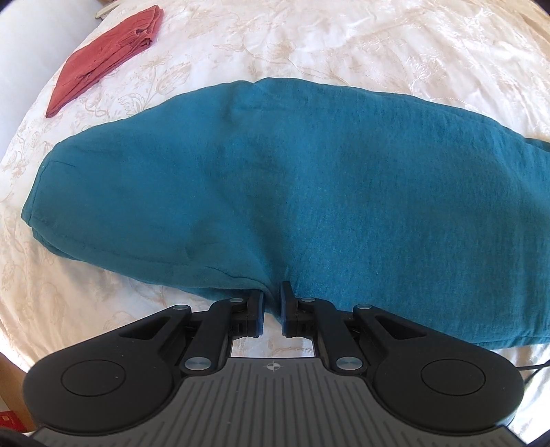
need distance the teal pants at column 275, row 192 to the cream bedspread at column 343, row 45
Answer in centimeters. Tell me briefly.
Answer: Close to 22.9 cm.
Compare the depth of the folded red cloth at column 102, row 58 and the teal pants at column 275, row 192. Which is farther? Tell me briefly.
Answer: The folded red cloth is farther.
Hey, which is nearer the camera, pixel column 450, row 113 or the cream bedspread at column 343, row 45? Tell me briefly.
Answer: The closer one is pixel column 450, row 113.
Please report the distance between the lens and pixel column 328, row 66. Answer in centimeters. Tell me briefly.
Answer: 25.1 cm, roughly.
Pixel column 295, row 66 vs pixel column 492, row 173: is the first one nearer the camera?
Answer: No
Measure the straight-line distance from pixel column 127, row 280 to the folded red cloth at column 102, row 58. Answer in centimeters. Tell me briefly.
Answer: That's roughly 46.2 cm.
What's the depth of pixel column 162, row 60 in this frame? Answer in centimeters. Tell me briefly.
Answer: It's about 31.3 cm away.
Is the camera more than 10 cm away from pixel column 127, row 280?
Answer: Yes
